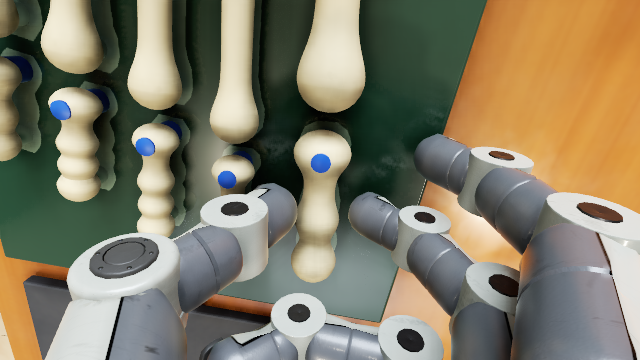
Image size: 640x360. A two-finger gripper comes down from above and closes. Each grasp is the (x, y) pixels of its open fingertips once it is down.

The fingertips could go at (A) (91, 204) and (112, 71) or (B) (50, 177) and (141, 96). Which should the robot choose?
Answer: A

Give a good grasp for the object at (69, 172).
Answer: [[56, 131], [129, 149]]

